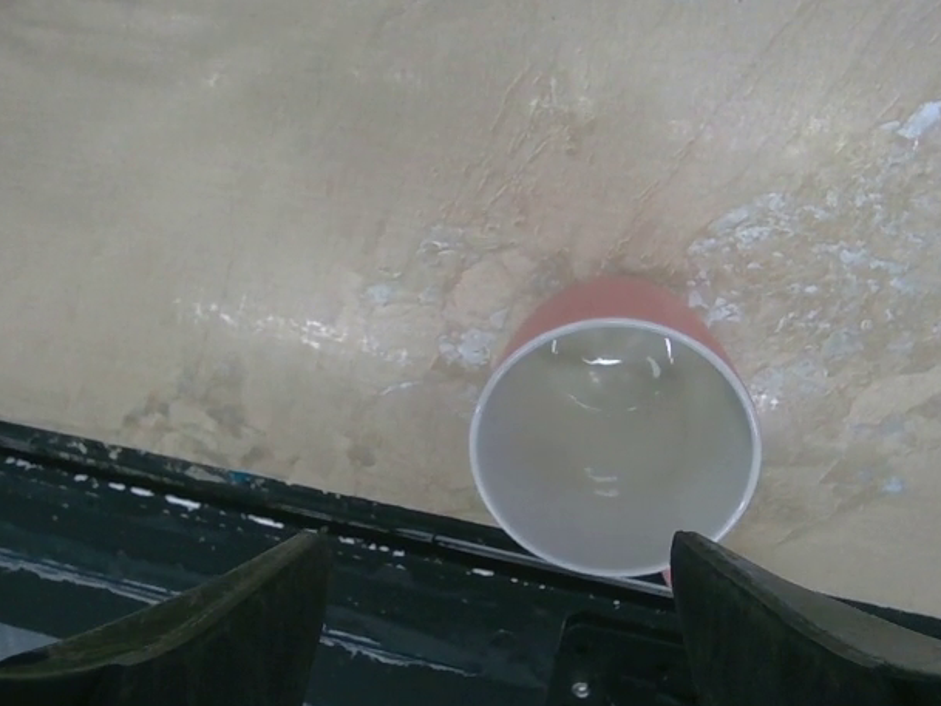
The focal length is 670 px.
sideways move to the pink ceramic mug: 4.9 centimetres right.
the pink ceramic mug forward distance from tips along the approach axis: 11.6 centimetres.
